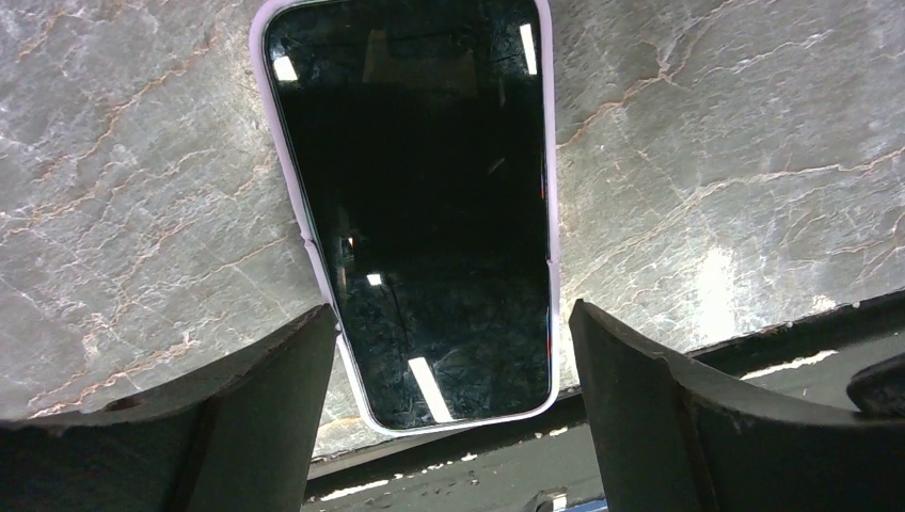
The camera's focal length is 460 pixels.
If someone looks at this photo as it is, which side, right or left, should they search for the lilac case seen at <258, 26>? left
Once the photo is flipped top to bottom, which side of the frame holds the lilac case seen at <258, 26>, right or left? left
